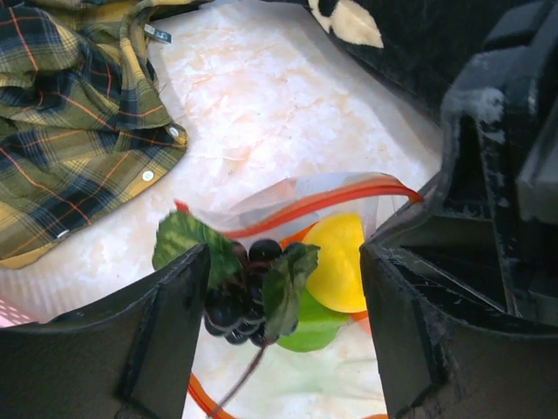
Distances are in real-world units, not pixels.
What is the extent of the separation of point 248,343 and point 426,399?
0.919 ft

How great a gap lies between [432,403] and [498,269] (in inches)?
2.28

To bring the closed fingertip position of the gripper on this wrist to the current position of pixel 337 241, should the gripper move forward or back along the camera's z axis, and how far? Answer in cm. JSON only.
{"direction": "forward", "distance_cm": 10.1}

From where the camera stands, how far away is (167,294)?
9.8cm

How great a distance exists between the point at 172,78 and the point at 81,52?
0.11 m

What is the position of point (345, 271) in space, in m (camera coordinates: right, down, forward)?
(0.045, 0.044, 0.247)

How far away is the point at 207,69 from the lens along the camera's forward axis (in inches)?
17.69

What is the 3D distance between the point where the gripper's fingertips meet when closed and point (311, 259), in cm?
2.4

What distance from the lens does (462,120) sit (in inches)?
2.80

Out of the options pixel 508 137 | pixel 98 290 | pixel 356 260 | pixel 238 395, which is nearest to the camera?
pixel 508 137

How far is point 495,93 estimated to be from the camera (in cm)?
6.4

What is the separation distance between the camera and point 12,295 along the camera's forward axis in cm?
33.8

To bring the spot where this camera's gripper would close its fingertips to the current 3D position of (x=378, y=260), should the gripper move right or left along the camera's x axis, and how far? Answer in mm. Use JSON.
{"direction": "right", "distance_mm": 34}

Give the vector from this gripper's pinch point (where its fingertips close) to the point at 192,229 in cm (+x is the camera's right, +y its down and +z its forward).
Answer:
(-4.4, -1.0, 1.0)

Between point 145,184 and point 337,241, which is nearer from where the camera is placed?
point 337,241

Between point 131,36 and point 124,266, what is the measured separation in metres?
0.27

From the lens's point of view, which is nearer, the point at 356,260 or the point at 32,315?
the point at 356,260

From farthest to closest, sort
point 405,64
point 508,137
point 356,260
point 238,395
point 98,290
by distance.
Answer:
1. point 405,64
2. point 98,290
3. point 238,395
4. point 356,260
5. point 508,137

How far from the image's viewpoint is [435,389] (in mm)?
75

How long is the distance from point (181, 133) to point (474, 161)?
0.35 metres

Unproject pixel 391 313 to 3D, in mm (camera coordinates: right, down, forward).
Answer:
(34, 32, 106)

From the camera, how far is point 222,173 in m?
0.40

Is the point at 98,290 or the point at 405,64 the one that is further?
the point at 405,64

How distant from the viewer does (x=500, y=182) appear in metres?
0.07

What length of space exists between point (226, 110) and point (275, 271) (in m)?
0.32

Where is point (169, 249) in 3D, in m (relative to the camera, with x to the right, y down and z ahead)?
(-0.054, 0.019, 0.162)

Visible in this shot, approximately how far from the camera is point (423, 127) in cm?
44.1
